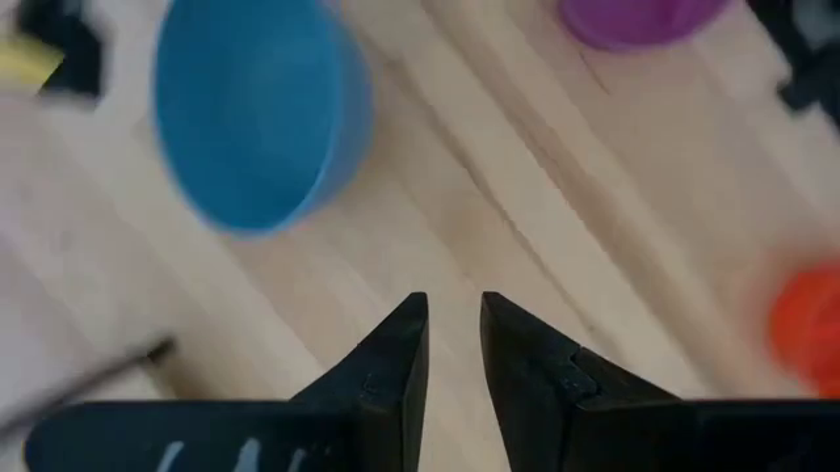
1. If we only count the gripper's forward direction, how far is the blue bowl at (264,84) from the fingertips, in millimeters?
192 mm or so.
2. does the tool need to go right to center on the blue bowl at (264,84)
no
